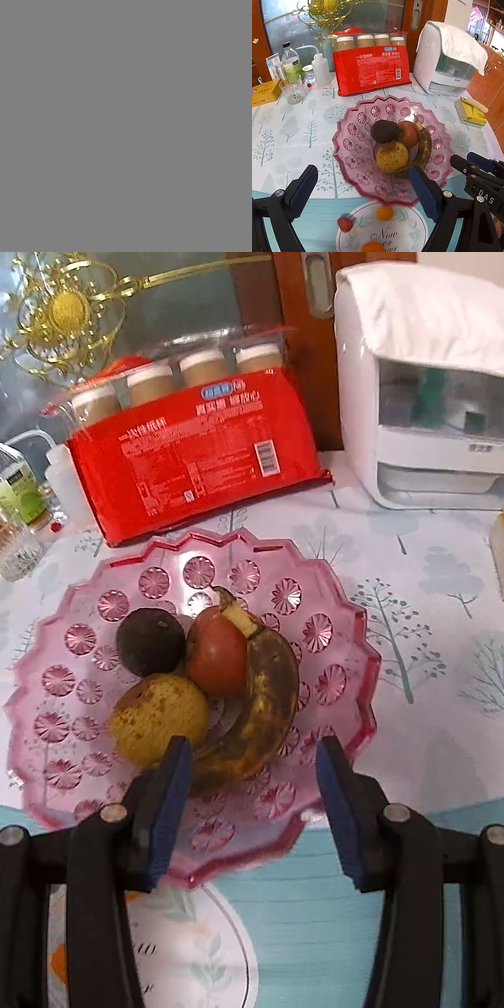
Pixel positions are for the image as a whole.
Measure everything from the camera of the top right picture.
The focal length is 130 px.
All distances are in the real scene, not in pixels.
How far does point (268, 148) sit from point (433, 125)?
47.6cm

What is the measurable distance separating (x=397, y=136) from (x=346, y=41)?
313 millimetres

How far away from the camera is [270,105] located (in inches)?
14.86

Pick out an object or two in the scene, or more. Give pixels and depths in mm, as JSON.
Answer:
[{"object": "strawberry", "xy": [345, 224], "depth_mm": 186}, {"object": "white plate", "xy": [417, 227], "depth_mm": 216}]

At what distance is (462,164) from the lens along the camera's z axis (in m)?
0.143

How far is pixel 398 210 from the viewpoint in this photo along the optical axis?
240mm

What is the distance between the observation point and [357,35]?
34.0 cm

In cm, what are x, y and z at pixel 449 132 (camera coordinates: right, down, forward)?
(24.6, 2.0, 39.2)

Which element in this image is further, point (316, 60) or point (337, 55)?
point (316, 60)

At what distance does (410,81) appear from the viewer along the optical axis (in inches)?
20.21

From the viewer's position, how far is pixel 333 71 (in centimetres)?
53.5

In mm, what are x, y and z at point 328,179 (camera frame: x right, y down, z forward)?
(-111, 123, 261)

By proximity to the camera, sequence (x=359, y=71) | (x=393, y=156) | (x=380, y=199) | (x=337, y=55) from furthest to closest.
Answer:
(x=359, y=71) > (x=337, y=55) > (x=393, y=156) > (x=380, y=199)

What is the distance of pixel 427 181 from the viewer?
87 mm

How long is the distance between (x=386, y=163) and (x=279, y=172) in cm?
26.9

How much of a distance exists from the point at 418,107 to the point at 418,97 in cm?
14.9

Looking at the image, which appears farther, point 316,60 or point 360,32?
point 316,60

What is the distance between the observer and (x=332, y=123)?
35.7 cm
